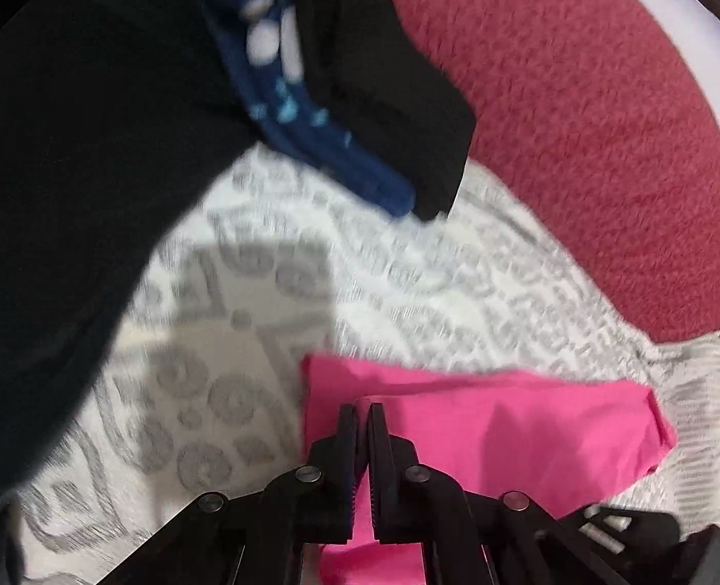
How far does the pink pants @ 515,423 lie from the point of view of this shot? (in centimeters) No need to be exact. 19 centimeters
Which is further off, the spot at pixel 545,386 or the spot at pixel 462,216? the spot at pixel 462,216
